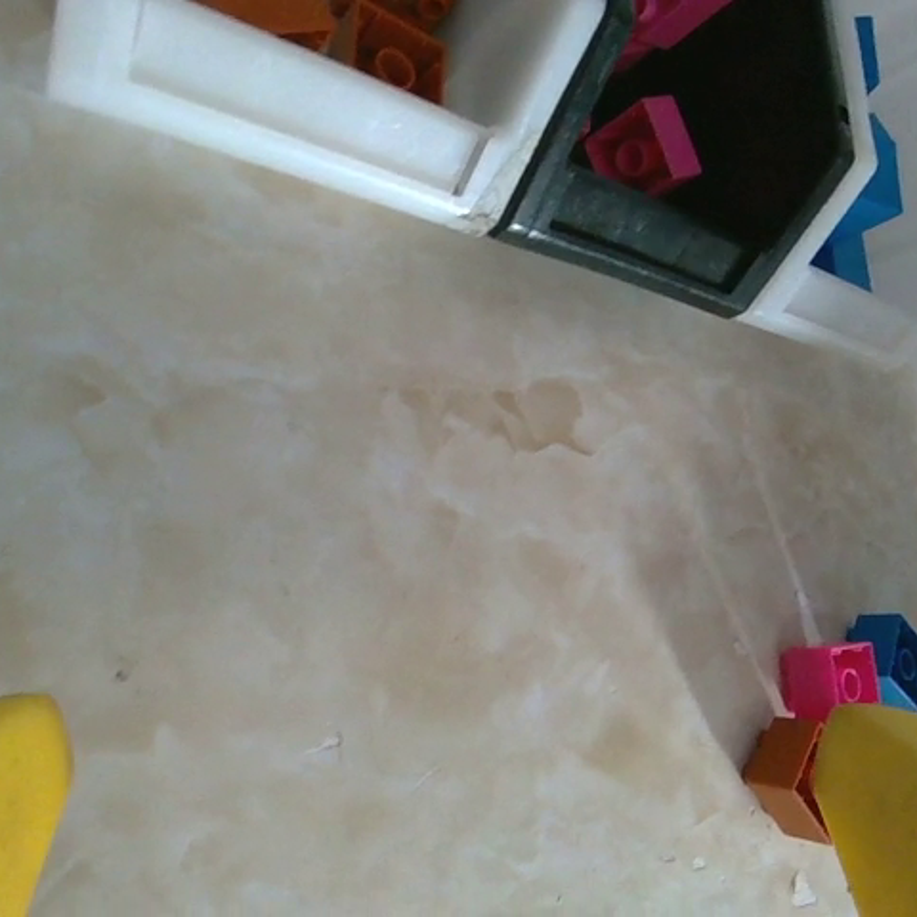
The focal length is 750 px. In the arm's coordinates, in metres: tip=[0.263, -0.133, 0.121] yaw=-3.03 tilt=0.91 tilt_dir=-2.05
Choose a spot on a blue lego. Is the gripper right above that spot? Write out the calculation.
Blue lego: at (904, 660)
Where the gripper would land: (179, 700)
Offset right in the picture ~ 0.304 m
Offset up in the picture ~ 0.011 m
Picture right, in the arm's axes = (cos(yaw), sin(yaw)) = (cos(-3.03), sin(-3.03)) = (-0.994, -0.111)
Picture up, in the arm's axes = (-sin(yaw), cos(yaw)) = (0.111, -0.994)
Move = offset right * picture right + offset up * picture up = 0.304 * (-0.994, -0.111) + 0.011 * (0.111, -0.994) = (-0.301, -0.045) m
Target = tip + move = (0.263, -0.133) + (-0.301, -0.045) = (-0.038, -0.178) m
Length of the move = sqrt((-0.301)**2 + (-0.045)**2) = 0.304 m
Lined up (within 0.02 m)? 0.304 >= 0.02, so no
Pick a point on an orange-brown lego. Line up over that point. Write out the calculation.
Orange-brown lego: at (778, 772)
Where the gripper would land: (179, 700)
Offset right in the picture ~ 0.215 m
Offset up in the picture ~ -0.029 m
Picture right, in the arm's axes = (cos(yaw), sin(yaw)) = (cos(-3.03), sin(-3.03)) = (-0.994, -0.111)
Picture up, in the arm's axes = (-sin(yaw), cos(yaw)) = (0.111, -0.994)
Move = offset right * picture right + offset up * picture up = 0.215 * (-0.994, -0.111) + (-0.029) * (0.111, -0.994) = (-0.217, 0.005) m
Target = tip + move = (0.263, -0.133) + (-0.217, 0.005) = (0.046, -0.128) m
Length of the move = sqrt((-0.217)**2 + 0.005**2) = 0.217 m
Lined up to begin with (within 0.02 m)? 0.217 >= 0.02, so no
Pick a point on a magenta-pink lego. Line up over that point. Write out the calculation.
Magenta-pink lego: at (820, 677)
Where the gripper would land: (179, 700)
Offset right in the picture ~ 0.242 m
Offset up in the picture ~ 0.004 m
Picture right, in the arm's axes = (cos(yaw), sin(yaw)) = (cos(-3.03), sin(-3.03)) = (-0.994, -0.111)
Picture up, in the arm's axes = (-sin(yaw), cos(yaw)) = (0.111, -0.994)
Move = offset right * picture right + offset up * picture up = 0.242 * (-0.994, -0.111) + 0.004 * (0.111, -0.994) = (-0.240, -0.031) m
Target = tip + move = (0.263, -0.133) + (-0.240, -0.031) = (0.023, -0.164) m
Length of the move = sqrt((-0.240)**2 + (-0.031)**2) = 0.242 m
Lined up to begin with (within 0.02 m)? 0.242 >= 0.02, so no
